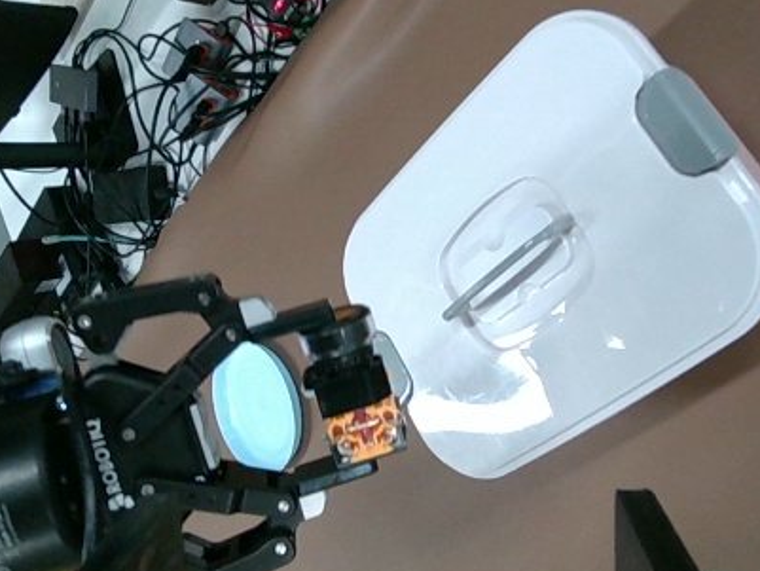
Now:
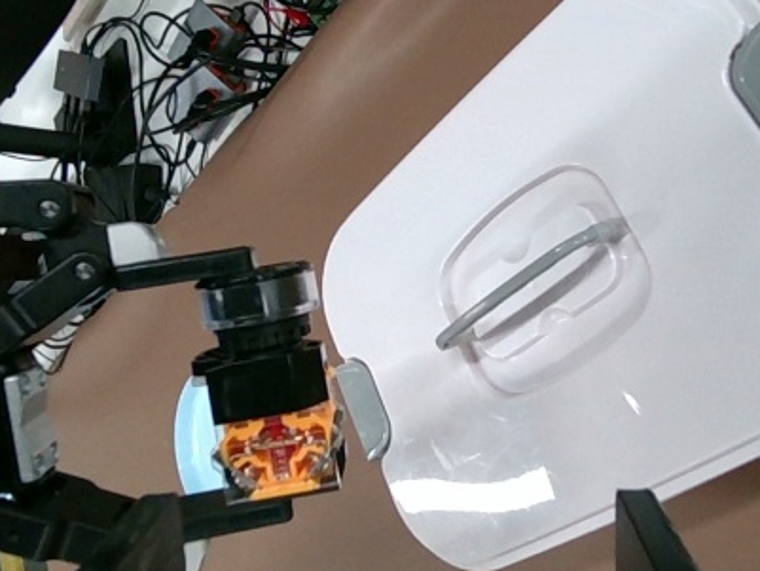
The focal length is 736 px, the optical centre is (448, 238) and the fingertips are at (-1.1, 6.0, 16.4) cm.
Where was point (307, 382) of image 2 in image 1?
[378, 386]
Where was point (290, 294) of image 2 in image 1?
[360, 332]
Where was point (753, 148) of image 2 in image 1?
[655, 164]
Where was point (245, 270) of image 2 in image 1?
[330, 320]
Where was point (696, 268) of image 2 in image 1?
[624, 249]
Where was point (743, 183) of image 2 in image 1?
[651, 188]
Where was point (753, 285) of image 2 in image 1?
[663, 260]
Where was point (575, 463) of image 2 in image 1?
[552, 394]
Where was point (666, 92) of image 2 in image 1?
[592, 122]
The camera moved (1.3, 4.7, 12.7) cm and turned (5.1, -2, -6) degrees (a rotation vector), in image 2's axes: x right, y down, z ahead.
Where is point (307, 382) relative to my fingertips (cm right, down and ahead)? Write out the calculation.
Match in image 1: (378, 386)
Lens distortion: small
Corrected for the turn = (378, 386) rotated by (-5.1, 2, 6) degrees = (384, 448)
Parallax in x = 384 − 307 = 77 px
Pixels from centre = 384 − 448 = -64 px
Depth = (focal length × move right − pixels from centre × move ahead) ÷ parallax = (736 × 1.3 − (-64) × 12.7) ÷ 77 = (956.8 − (-812.8)) ÷ 77 = 1769.6 ÷ 77 = 23.0 cm
Right of the camera = (x − centre x) × depth ÷ focal length = (307 − 448) × 23.0 ÷ 736 = -4.4 cm
Down from the camera = (y − centre y) × depth ÷ focal length = (382 − 238) × 23.0 ÷ 736 = 4.5 cm
Offset = (right, down, depth) − fingertips = (-4.4, 4.5, 23.0) − (-1.1, 6.0, 16.4) = (-3.3, -1.5, 6.6) cm
Would the fingertips close on that exact spot? no
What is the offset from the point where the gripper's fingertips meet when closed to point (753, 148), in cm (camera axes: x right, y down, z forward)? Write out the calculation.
Match in image 1: (655, 164)
Lens distortion: small
Corrected for the turn = (655, 164) rotated by (-5.1, 2, 6) degrees = (685, 253)
Parallax in y = 253 − 148 = 105 px
Pixels from centre = 253 − 238 = 15 px
Depth = (focal length × move down − pixels from centre × move ahead) ÷ parallax = (736 × 4.7 − 15 × 12.7) ÷ 105 = (3459.2 − 190.5) ÷ 105 = 3268.7 ÷ 105 = 31.1 cm
Right of the camera = (x − centre x) × depth ÷ focal length = (753 − 448) × 31.1 ÷ 736 = 12.9 cm
Down from the camera = (y − centre y) × depth ÷ focal length = (148 − 238) × 31.1 ÷ 736 = -3.8 cm
Offset = (right, down, depth) − fingertips = (12.9, -3.8, 31.1) − (-1.1, 6.0, 16.4) = (14.0, -9.8, 14.7) cm
Would the fingertips close on that exact spot? no
